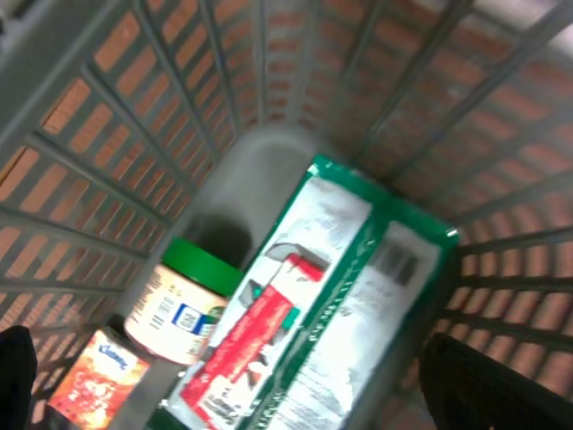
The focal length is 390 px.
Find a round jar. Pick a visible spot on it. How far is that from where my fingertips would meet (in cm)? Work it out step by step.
Where the fingertips would meet: pixel (228, 352), depth ≈ 9.5 cm
Round jar: pixel (174, 315), depth ≈ 28.2 cm
Ahead = object depth - fingertip depth = 28.2 - 9.5 = 18.7 cm
Right of the fingertips ≈ -4.1 cm
Down from the fingertips ≈ 3.9 cm
Distance = sqrt(ahead^2 + right^2 + down^2) = sqrt(18.7^2 + (-4.1)^2 + 3.9^2) = 19.5 cm
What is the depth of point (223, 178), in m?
0.36
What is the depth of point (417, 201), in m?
0.33
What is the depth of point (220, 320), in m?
0.34
